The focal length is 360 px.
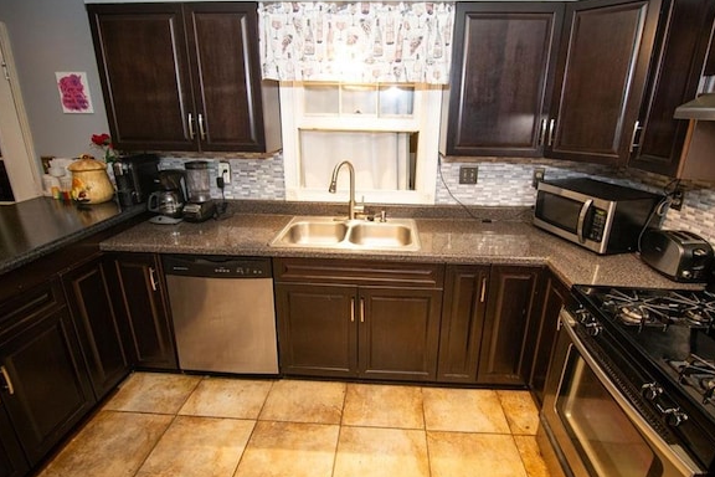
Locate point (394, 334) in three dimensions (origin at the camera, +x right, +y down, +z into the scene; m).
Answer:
(0.21, 0.53, 2.01)

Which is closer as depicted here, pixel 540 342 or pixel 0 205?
pixel 540 342

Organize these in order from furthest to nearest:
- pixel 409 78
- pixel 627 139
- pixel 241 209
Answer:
1. pixel 241 209
2. pixel 409 78
3. pixel 627 139

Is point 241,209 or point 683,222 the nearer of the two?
point 683,222

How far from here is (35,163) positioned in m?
2.52

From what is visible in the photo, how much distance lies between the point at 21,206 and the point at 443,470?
278 cm

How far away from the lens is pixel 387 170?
7.81 ft

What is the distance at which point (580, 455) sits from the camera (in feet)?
4.38

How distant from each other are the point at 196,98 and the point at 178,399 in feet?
5.53

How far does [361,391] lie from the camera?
212cm

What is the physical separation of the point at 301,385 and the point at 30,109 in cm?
248

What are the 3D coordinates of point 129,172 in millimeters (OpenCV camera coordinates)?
(-1374, -406, 2221)

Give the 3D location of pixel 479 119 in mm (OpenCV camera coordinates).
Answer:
(666, -645, 1898)

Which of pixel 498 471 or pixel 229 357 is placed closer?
pixel 498 471

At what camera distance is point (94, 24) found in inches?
76.2

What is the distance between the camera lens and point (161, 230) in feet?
7.05

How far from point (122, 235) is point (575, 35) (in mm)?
2604

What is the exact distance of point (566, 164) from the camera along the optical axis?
7.14ft

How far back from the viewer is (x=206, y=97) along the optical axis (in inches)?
78.3

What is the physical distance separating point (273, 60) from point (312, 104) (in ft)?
1.34

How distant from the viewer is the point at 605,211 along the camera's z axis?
165 centimetres

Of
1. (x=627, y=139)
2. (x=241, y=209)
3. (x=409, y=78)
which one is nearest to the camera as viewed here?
(x=627, y=139)

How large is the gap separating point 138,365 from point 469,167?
2.38m
